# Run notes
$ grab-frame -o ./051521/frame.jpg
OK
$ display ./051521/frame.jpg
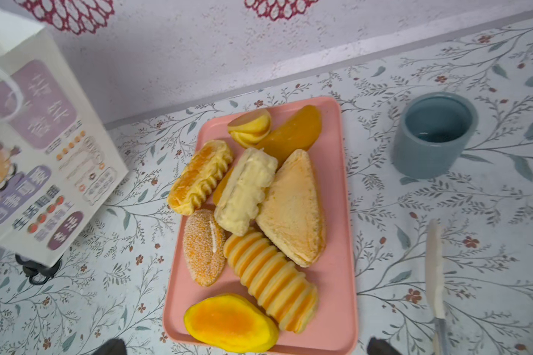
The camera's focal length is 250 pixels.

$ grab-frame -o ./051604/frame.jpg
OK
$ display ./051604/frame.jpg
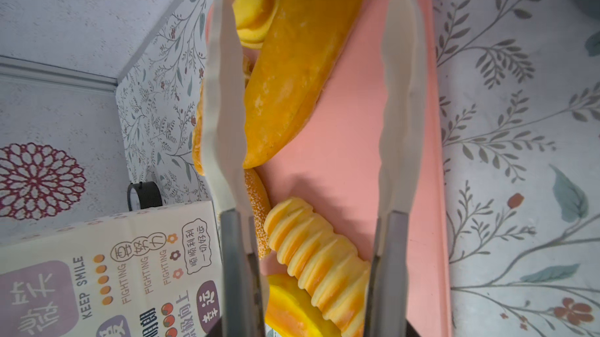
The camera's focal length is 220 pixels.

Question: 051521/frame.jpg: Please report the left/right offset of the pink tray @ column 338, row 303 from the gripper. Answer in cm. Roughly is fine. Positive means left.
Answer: -12

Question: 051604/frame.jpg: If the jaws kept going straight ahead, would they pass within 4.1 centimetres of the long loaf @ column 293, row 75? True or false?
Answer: False

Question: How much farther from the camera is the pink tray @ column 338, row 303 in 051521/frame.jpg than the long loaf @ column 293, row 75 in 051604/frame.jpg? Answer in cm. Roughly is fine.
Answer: 14

